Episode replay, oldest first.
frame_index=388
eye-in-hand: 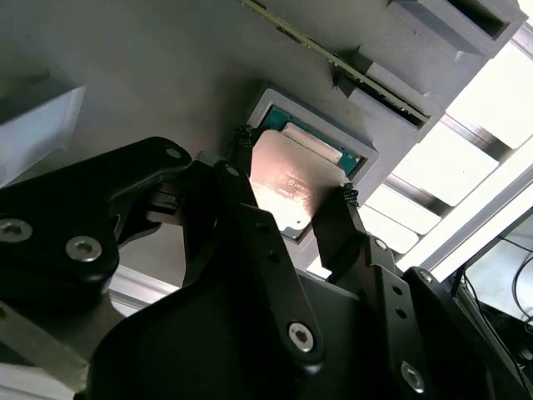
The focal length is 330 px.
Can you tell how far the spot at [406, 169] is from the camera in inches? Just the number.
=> 6.6
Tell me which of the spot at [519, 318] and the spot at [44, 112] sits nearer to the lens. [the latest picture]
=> spot at [44, 112]
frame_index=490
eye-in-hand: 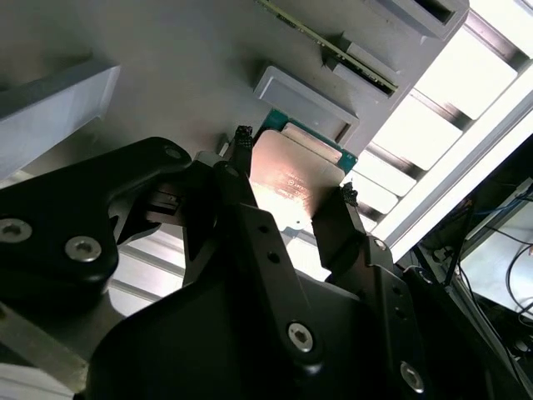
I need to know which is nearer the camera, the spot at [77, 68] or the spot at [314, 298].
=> spot at [314, 298]
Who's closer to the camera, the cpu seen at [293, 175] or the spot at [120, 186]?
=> spot at [120, 186]
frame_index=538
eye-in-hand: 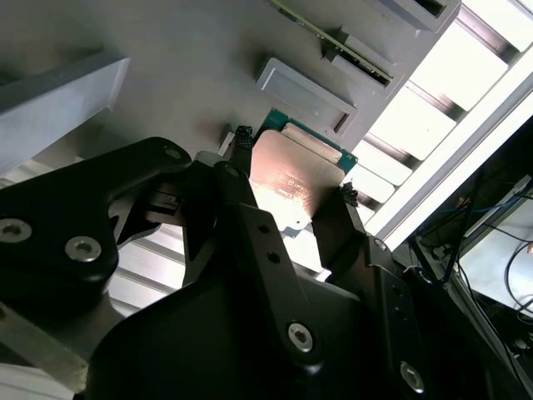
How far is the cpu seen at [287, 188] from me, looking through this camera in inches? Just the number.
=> 5.9
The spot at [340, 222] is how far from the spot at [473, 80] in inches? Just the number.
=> 5.3
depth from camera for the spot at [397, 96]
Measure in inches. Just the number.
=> 7.8
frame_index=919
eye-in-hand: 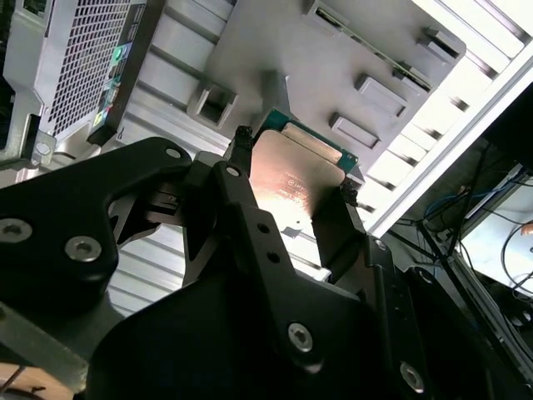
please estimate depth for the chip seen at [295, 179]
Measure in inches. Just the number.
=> 5.7
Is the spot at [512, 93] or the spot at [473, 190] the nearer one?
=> spot at [512, 93]
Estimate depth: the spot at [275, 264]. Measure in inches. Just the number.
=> 3.0
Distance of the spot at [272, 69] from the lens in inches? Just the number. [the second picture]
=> 6.4
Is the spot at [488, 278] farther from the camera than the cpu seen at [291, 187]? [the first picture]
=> yes
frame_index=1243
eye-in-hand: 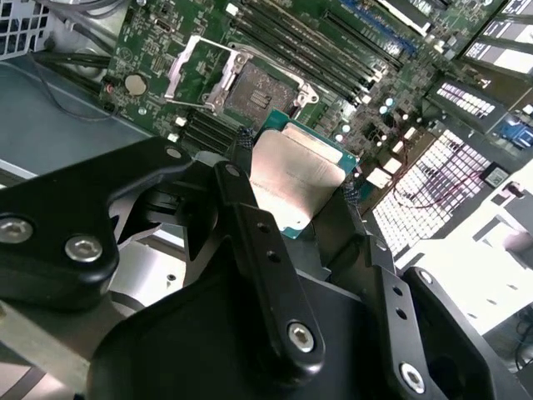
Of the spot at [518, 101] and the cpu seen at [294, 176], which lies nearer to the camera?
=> cpu seen at [294, 176]
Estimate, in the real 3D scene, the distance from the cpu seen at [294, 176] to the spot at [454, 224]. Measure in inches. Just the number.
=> 6.3
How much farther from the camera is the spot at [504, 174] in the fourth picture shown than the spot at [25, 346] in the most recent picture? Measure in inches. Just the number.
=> 50.0
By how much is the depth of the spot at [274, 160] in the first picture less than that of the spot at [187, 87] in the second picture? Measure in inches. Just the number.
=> 1.6
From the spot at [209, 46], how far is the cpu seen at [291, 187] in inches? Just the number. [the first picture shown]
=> 2.7
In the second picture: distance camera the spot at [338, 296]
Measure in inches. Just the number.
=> 3.4
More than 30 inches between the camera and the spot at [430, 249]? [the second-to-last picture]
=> yes
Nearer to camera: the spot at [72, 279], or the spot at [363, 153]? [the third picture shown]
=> spot at [72, 279]
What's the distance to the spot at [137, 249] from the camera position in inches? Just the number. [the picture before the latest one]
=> 18.7
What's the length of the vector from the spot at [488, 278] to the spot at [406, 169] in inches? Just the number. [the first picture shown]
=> 51.7
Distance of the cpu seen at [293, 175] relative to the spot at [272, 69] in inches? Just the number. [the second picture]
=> 2.2
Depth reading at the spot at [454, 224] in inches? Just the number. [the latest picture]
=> 9.5
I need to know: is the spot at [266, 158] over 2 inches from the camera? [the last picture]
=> yes
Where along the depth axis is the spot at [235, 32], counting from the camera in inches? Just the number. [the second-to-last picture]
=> 12.6
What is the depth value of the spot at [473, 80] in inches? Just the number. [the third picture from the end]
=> 7.6
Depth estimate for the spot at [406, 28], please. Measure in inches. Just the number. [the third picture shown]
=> 6.8
